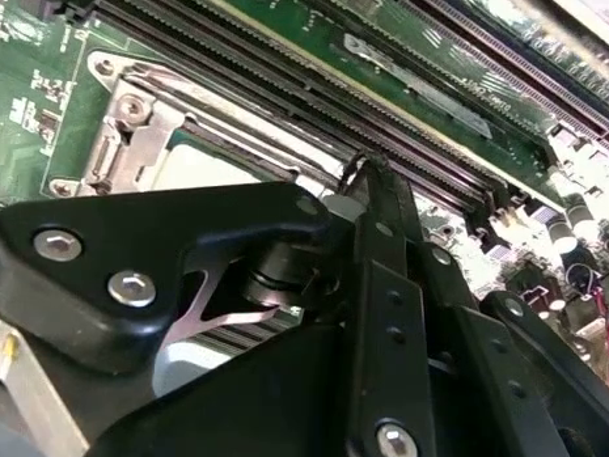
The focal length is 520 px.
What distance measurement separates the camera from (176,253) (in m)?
0.086

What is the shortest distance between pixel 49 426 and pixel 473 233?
136 mm

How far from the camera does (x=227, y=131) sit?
166mm

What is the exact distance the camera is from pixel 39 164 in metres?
0.187

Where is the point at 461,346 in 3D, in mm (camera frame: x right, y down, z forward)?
(28, 21, 92)

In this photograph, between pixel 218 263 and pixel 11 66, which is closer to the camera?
pixel 218 263

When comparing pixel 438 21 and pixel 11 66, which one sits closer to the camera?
pixel 438 21

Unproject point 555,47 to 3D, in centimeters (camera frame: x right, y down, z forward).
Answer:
(7.0, -5.1, 13.9)

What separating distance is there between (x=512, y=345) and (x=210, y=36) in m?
0.110

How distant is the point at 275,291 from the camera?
4.46 inches

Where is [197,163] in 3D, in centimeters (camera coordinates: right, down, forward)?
(-3.4, -2.1, 17.0)

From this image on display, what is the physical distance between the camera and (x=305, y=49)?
0.376 feet

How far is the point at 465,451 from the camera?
0.076 meters

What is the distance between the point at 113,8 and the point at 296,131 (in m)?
0.061

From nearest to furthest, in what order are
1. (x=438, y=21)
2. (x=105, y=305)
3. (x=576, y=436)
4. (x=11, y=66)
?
(x=105, y=305)
(x=576, y=436)
(x=438, y=21)
(x=11, y=66)

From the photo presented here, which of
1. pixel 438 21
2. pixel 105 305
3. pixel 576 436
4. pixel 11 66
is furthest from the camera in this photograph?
pixel 11 66

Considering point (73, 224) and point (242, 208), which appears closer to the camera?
point (73, 224)

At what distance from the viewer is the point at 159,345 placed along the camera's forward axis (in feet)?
0.253

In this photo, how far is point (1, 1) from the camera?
148mm

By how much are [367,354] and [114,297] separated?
0.037 metres

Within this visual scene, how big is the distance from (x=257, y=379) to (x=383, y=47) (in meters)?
0.099

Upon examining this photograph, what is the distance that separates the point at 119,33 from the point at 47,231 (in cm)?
9.2

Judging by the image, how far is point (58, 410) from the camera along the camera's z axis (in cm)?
7.0
